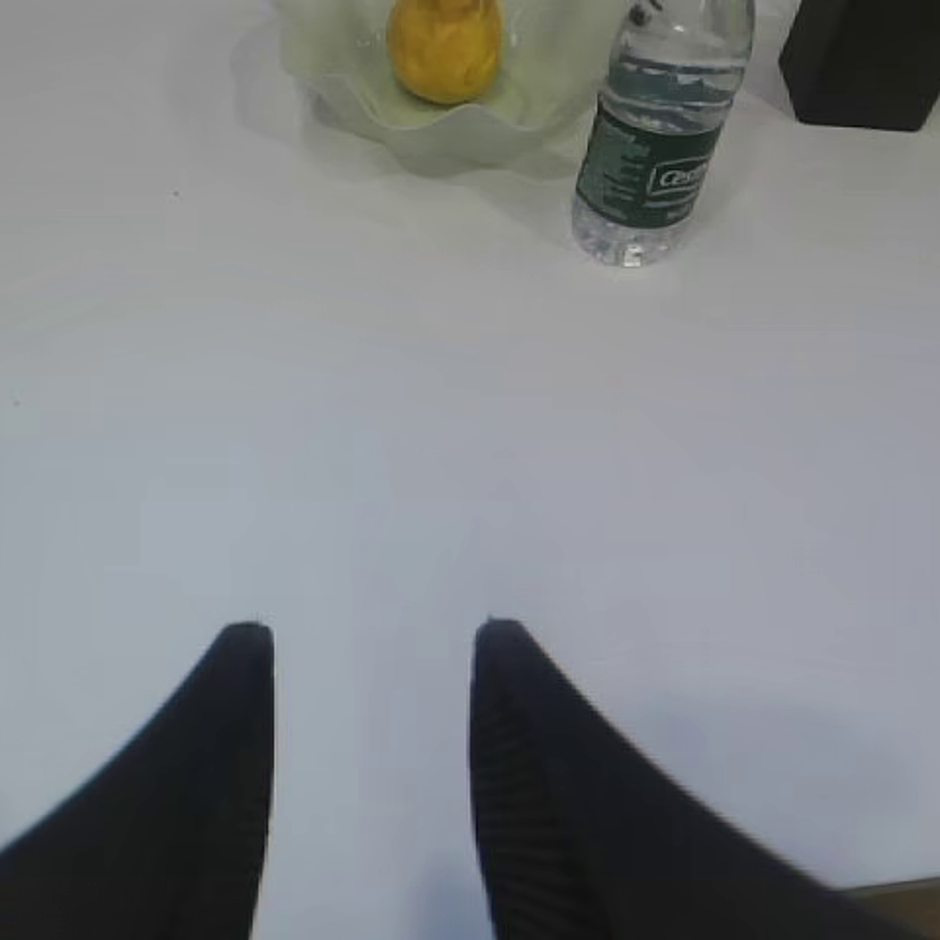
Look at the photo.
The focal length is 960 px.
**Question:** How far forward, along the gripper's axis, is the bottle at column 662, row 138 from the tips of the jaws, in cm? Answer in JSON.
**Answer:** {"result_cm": 35.8}

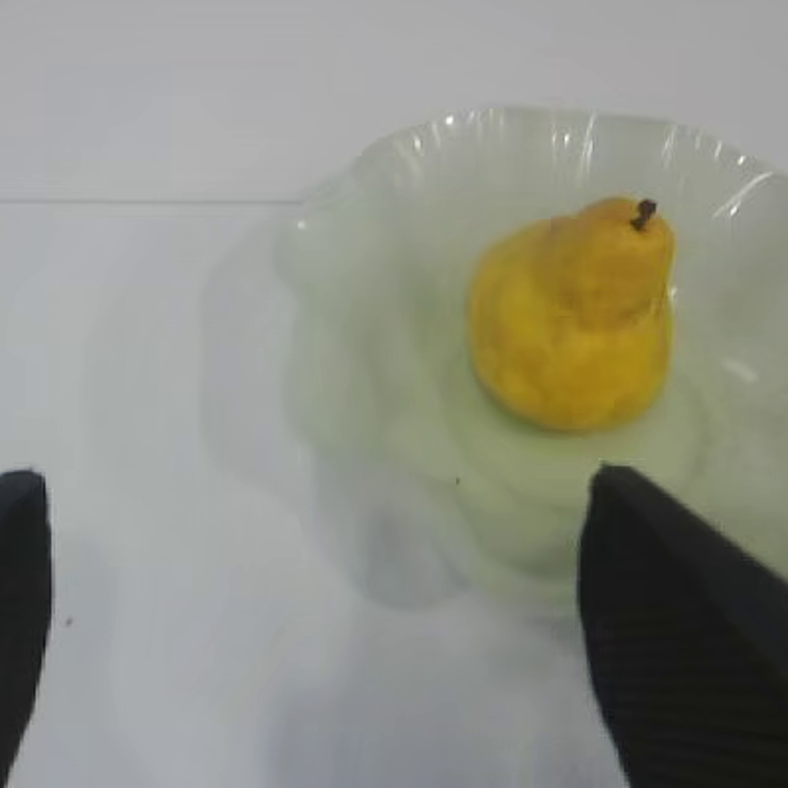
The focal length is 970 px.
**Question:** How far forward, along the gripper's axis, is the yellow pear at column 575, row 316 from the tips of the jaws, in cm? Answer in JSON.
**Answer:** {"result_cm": 18.0}

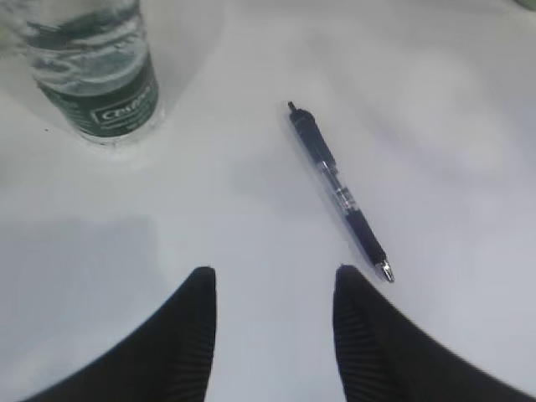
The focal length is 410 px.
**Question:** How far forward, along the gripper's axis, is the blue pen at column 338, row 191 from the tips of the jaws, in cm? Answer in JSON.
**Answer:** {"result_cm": 16.9}

